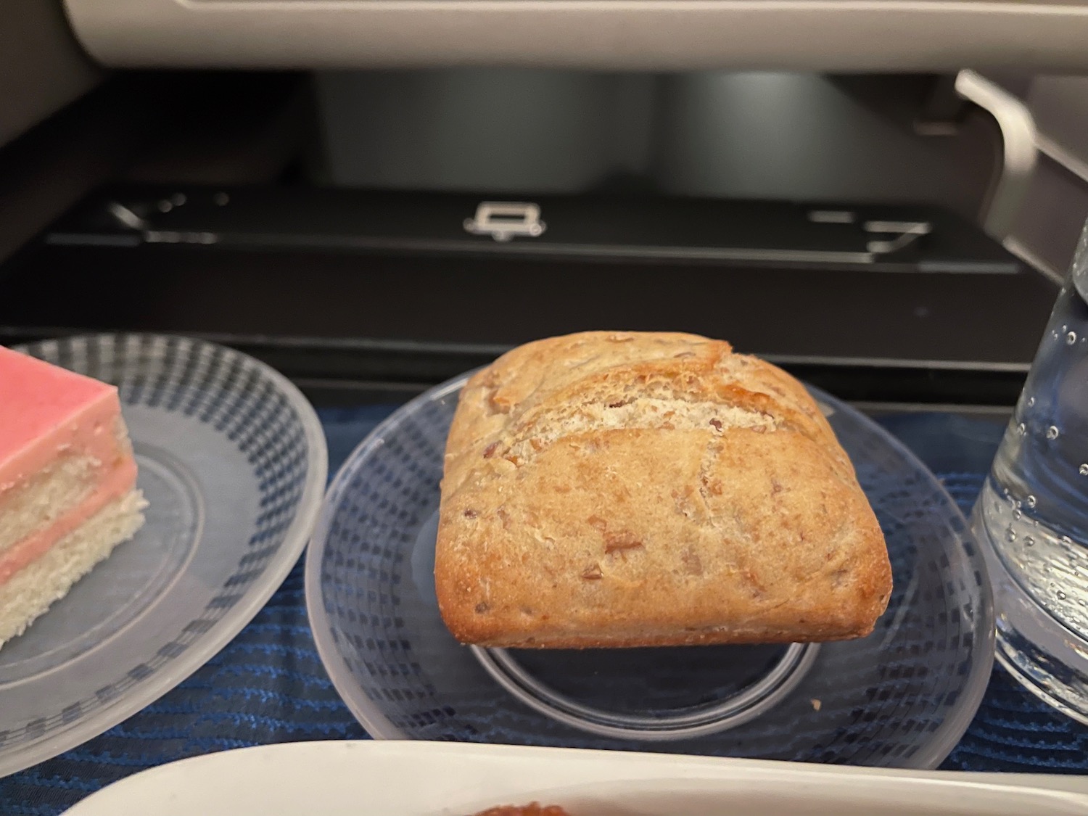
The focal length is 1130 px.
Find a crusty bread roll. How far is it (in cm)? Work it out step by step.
Pixel: (650, 502)
Opposite edges: (445, 479), (879, 531)
Size in pixels = √((879 − 445)² + (531 − 479)²) = 437 px
True size ≈ 8.2 cm
Distance from the camera = focal length × true size ÷ size in pixels = 1130 × 8.2 ÷ 437 = 21.2 cm
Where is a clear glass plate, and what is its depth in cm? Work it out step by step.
Pixel: (648, 687)
Opposite edges: (311, 600), (991, 661)
Size in pixels = √((991 − 311)² + (661 − 600)²) = 683 px
True size ≈ 13.3 cm
Distance from the camera = focal length × true size ÷ size in pixels = 1130 × 13.3 ÷ 683 = 22.0 cm
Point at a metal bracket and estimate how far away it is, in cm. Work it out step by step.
Pixel: (1012, 149)
Opposite edges: (994, 84), (1007, 236)
Size in pixels = √((1007 − 994)² + (236 − 84)²) = 153 px
True size ≈ 4.5 cm
Distance from the camera = focal length × true size ÷ size in pixels = 1130 × 4.5 ÷ 153 = 33.2 cm
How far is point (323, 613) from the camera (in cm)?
21.6
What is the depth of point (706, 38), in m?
0.276
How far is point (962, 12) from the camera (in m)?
0.269
